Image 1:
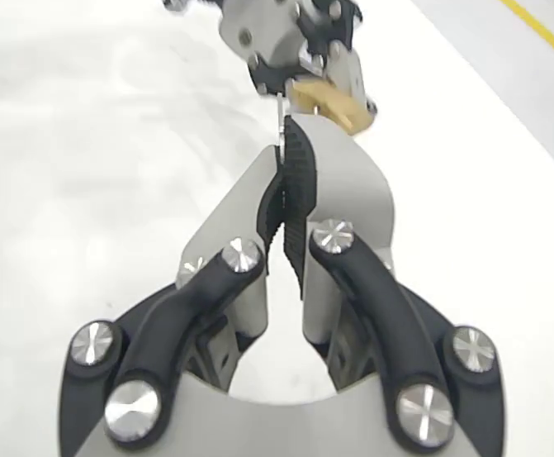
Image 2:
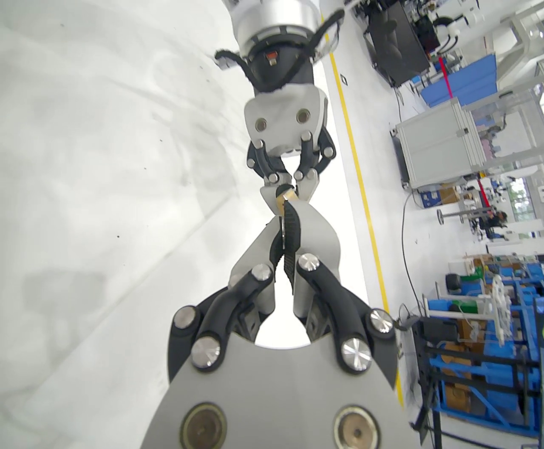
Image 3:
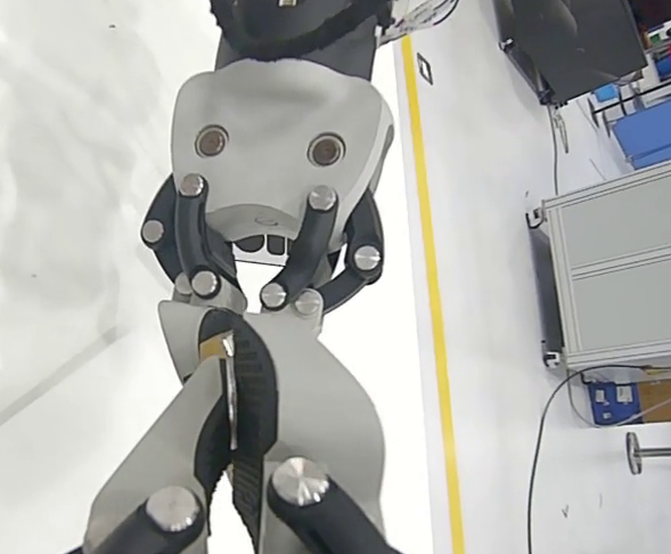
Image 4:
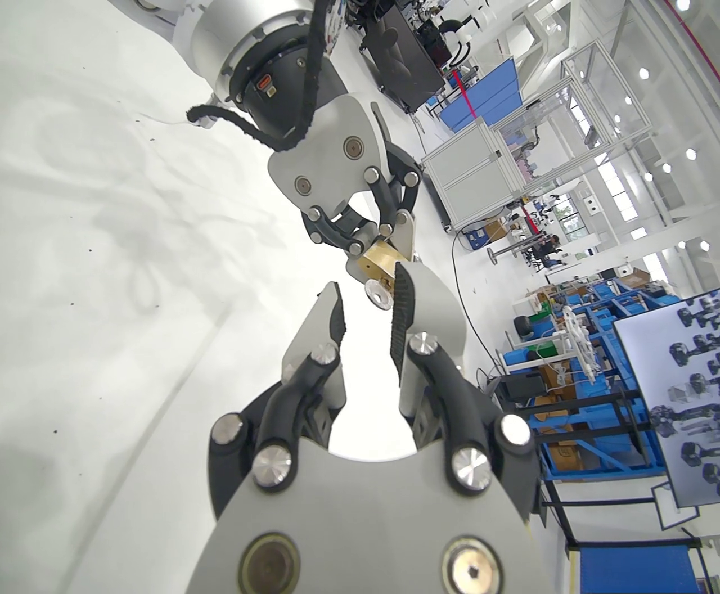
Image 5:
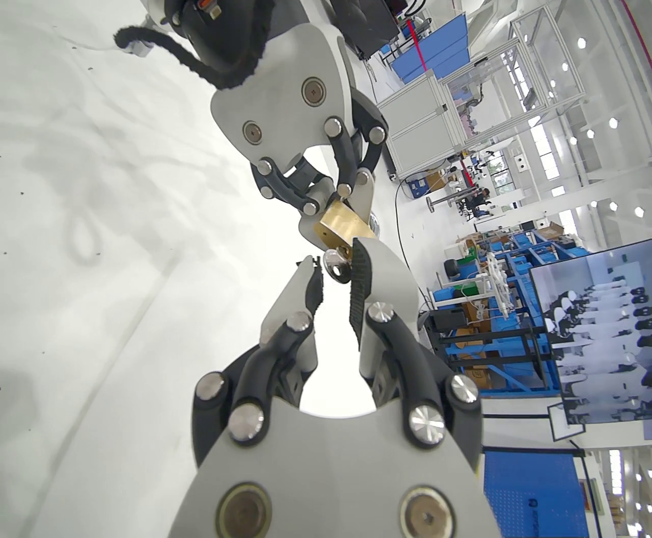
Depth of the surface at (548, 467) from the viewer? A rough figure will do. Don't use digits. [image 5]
Two hundred twenty centimetres.

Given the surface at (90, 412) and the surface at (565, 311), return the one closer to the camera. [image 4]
The surface at (90, 412).

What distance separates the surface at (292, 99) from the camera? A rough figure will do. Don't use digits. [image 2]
Eighteen centimetres.

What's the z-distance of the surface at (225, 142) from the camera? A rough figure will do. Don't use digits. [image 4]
Thirty-three centimetres.

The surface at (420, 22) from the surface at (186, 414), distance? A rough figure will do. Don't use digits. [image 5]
Seven hundred forty centimetres.

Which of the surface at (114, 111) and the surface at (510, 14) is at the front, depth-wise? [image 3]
The surface at (114, 111).

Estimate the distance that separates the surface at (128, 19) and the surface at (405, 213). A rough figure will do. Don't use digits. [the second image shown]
Three hundred three centimetres.

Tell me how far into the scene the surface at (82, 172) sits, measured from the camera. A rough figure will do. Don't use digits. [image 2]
Twenty centimetres.

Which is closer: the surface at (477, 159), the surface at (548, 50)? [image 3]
The surface at (477, 159).

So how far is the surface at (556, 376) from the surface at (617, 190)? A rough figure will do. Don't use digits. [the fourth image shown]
Five hundred thirty-five centimetres.

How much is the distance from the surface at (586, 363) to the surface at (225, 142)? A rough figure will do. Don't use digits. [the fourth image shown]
Three hundred eighteen centimetres.

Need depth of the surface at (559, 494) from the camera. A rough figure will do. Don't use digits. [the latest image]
One hundred ninety-six centimetres.

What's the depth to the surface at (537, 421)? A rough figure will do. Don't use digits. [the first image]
Thirty-one centimetres.

